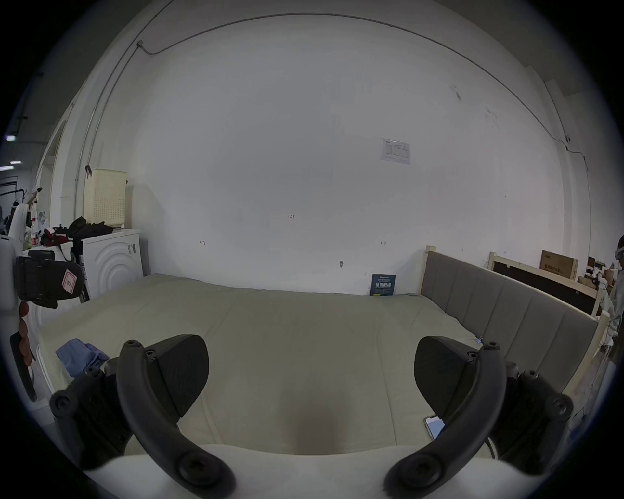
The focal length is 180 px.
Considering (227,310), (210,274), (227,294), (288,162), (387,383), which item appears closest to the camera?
(387,383)

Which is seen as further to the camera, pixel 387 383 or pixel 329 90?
pixel 329 90

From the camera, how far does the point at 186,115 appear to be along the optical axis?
3.332 ft

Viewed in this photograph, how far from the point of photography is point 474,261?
46.36 inches

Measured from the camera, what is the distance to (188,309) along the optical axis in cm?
74.2

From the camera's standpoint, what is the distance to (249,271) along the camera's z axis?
1205mm

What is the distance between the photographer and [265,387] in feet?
1.356

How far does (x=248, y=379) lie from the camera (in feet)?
1.419

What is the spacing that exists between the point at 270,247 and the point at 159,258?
3.327 feet

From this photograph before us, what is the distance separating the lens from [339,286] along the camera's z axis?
121.6cm

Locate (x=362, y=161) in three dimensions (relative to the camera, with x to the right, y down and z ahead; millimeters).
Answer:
(328, -576, 1084)

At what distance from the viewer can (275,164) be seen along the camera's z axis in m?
1.097

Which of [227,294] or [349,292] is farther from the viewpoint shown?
[349,292]

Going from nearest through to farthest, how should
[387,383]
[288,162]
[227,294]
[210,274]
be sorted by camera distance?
[387,383] < [227,294] < [288,162] < [210,274]

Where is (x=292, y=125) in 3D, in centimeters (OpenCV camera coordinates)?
(-12.9, -82.8, 105.0)

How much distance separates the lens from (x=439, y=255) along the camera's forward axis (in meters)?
0.969

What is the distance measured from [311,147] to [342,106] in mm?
396

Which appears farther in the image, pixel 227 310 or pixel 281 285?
pixel 281 285

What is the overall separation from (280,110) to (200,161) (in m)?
0.682

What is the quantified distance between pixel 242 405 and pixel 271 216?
1020 mm

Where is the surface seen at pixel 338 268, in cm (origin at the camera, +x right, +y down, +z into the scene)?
(17.1, 12.2, 119.7)

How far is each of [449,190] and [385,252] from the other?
72.0 centimetres

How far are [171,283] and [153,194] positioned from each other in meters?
0.803
